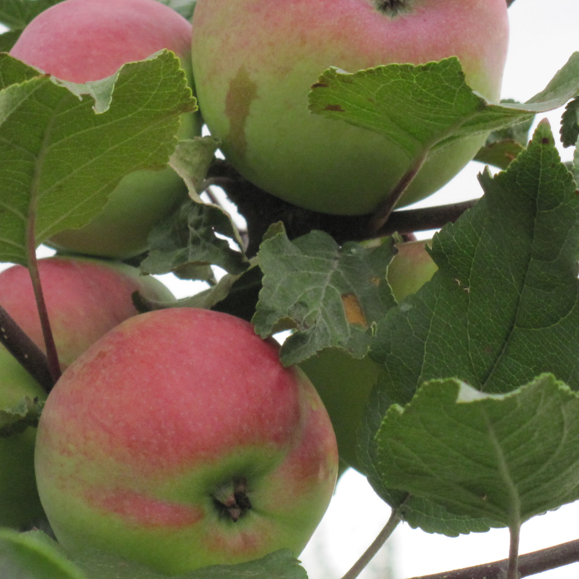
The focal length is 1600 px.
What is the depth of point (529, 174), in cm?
34.1
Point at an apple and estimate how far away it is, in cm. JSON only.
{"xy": [347, 25], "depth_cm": 37.8}
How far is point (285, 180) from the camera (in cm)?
39.4
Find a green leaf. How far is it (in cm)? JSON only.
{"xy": [495, 305], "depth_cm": 35.6}
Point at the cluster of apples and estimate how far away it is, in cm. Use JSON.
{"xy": [183, 372], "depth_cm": 36.6}
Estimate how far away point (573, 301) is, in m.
0.35
